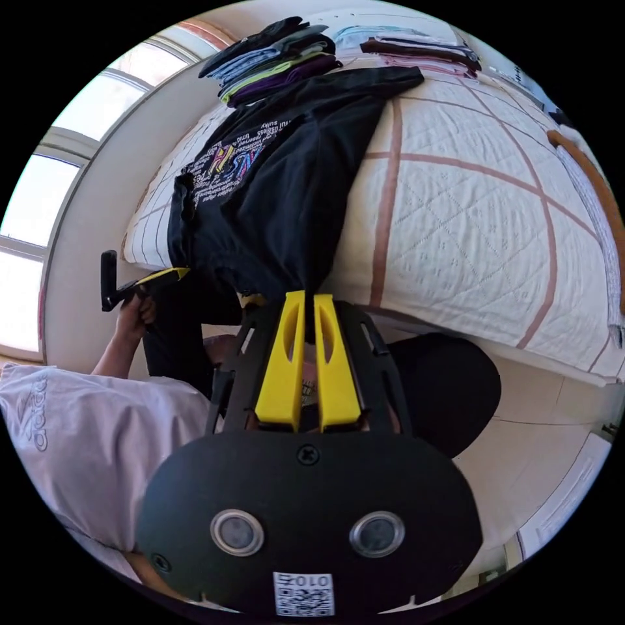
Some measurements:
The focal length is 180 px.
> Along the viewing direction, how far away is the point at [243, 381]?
Looks like 70 mm.
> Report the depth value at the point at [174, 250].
284 mm.
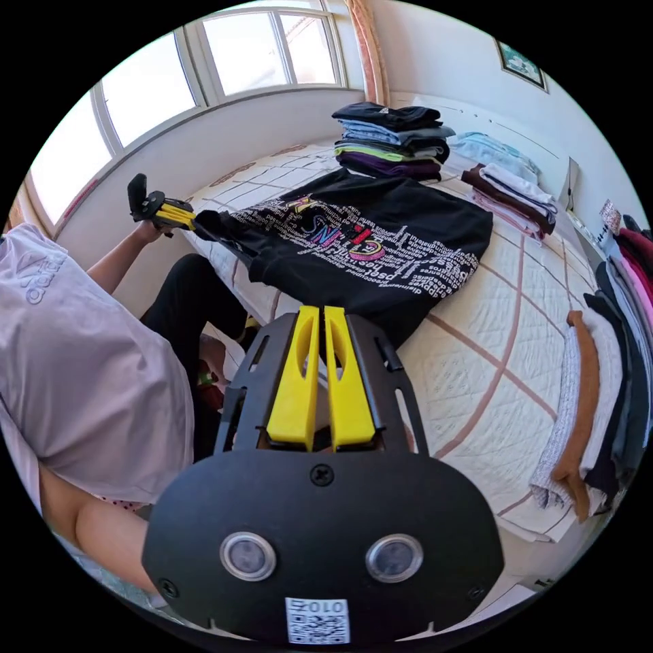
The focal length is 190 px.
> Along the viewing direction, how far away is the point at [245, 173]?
Looks like 736 mm.
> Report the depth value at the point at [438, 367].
217 mm.
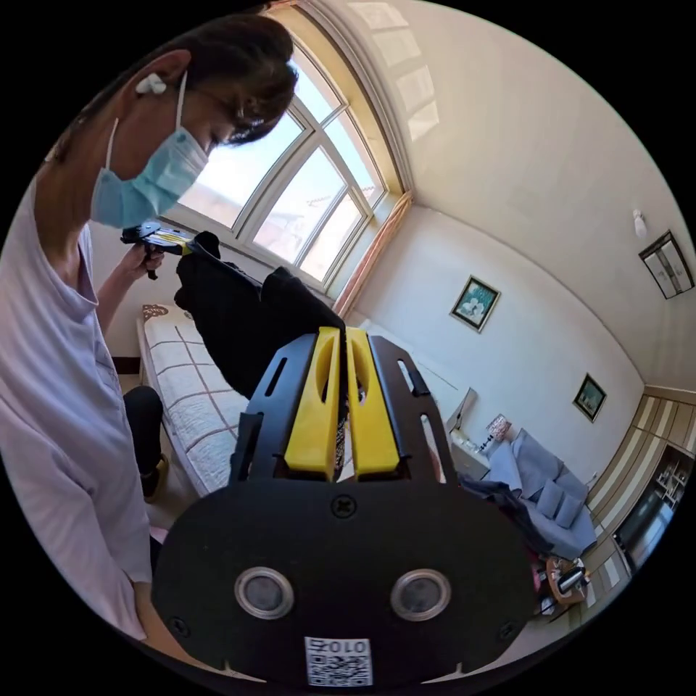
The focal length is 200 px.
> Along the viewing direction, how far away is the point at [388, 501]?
Looks like 45 mm.
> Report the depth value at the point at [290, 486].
48 mm.
